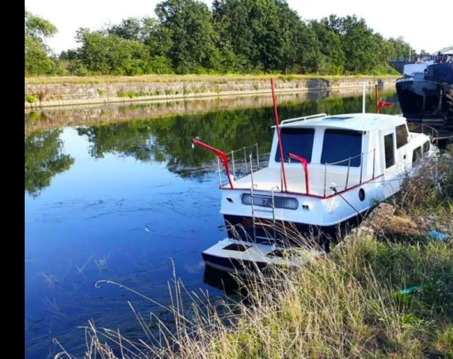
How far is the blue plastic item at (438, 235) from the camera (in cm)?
673.8
